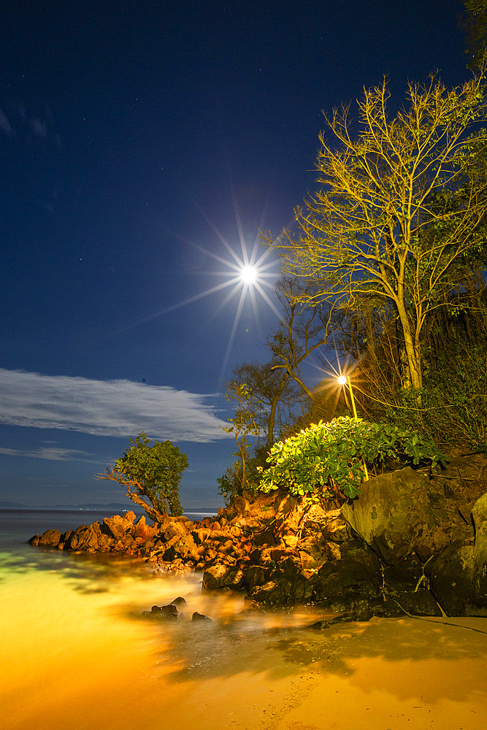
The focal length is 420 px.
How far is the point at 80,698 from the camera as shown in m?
5.00

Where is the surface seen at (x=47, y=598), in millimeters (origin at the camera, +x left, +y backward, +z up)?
(5106, -10906, -6084)

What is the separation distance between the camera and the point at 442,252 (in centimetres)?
1039

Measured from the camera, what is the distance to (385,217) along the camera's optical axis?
1015 centimetres

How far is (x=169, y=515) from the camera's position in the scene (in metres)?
20.6

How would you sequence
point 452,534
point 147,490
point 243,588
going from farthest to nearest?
point 147,490 → point 243,588 → point 452,534

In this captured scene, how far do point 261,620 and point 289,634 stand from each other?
1257 millimetres

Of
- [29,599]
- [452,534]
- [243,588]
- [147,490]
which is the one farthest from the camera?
[147,490]

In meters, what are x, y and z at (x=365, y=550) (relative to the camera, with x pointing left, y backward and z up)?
(-2.29, -7.87, -3.48)

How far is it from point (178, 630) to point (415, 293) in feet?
27.4

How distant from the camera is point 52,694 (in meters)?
5.27

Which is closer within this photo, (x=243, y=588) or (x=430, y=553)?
(x=430, y=553)

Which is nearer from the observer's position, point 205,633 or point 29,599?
point 205,633

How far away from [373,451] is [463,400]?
1843 millimetres

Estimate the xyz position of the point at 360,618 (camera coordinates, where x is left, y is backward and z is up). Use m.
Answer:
(-1.67, -5.99, -3.62)

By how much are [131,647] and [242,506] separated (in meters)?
8.76

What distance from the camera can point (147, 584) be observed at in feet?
39.7

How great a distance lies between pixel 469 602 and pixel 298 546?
14.9 feet

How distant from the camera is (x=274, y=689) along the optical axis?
4227 mm

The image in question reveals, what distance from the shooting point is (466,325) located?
10938 millimetres

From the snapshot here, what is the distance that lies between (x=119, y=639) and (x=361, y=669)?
465 centimetres

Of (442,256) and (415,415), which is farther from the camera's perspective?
(442,256)

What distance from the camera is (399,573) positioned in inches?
275
